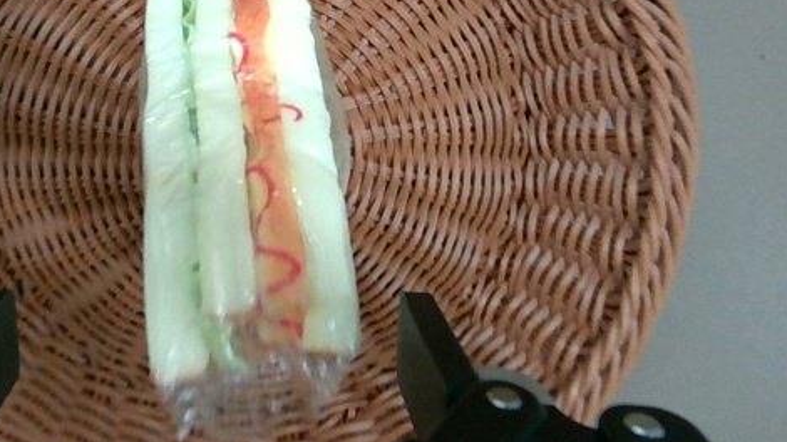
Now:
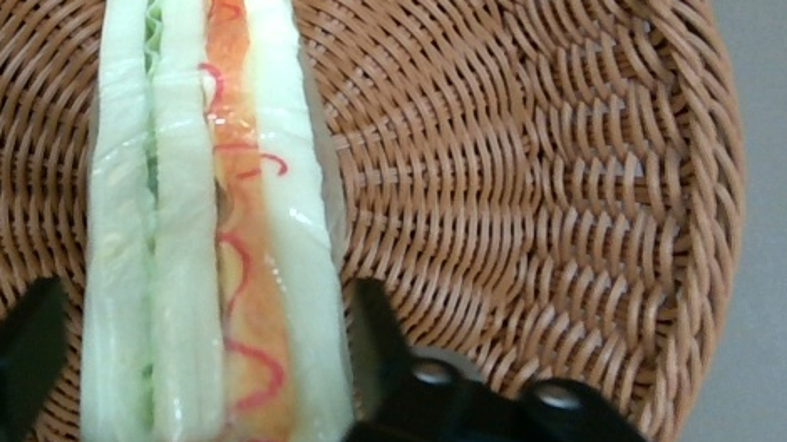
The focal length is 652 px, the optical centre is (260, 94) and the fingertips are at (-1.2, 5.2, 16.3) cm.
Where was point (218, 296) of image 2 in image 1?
[249, 212]
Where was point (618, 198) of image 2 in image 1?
[593, 148]
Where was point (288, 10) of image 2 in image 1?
out of view
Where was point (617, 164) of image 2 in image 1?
[591, 119]
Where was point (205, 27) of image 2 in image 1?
[232, 3]
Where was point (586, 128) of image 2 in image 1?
[565, 88]
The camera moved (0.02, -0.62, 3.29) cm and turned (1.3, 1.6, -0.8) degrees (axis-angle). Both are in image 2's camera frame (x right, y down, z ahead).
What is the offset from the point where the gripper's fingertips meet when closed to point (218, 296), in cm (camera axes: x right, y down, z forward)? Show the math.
Same point in image 1: (249, 212)
Lens distortion: small
With the camera's turn undone = (249, 212) rotated by (-1.3, -1.6, 0.8) degrees = (229, 227)
Shift in y = 227 − 296 = -69 px
Pixels from centre = 227 − 94 = 133 px
Depth = (focal length × move down − pixels from centre × move ahead) / shift = (652 × (-0.62) − 133 × 3.29) / (-69) = (-404.24 − 437.57) / (-69) = -841.81 / (-69) = 12.2 cm
Right of the camera = (x − centre x) × depth / focal length = (218 − 260) × 12.2 / 652 = -0.8 cm
Down from the camera = (y − centre y) × depth / focal length = (296 − 94) × 12.2 / 652 = 3.8 cm
From the fingertips = (right, down, depth) − fingertips = (-0.8, 3.8, 12.2) − (-1.2, 5.2, 16.3) = (0.4, -1.4, -4.1) cm
Between the fingers? no
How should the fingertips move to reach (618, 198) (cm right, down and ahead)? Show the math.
Same point in image 1: (593, 148)
Lens distortion: small
With the camera's turn undone = (593, 148) rotated by (-1.3, -1.6, 0.8) degrees = (570, 167)
Shift in x = 570 − 618 = -48 px
Pixels from centre = 570 − 260 = 310 px
Depth = (focal length × move right − pixels from centre × move ahead) / shift = (652 × 0.02 − 310 × 3.29) / (-48) = (13.04 − 1019.9) / (-48) = -1006.86 / (-48) = 21.0 cm
Right of the camera = (x − centre x) × depth / focal length = (618 − 260) × 21.0 / 652 = 11.5 cm
Down from the camera = (y − centre y) × depth / focal length = (198 − 94) × 21.0 / 652 = 3.3 cm
From the fingertips = (right, down, depth) − fingertips = (11.5, 3.3, 21.0) − (-1.2, 5.2, 16.3) = (12.7, -1.9, 4.7) cm
Between the fingers? no
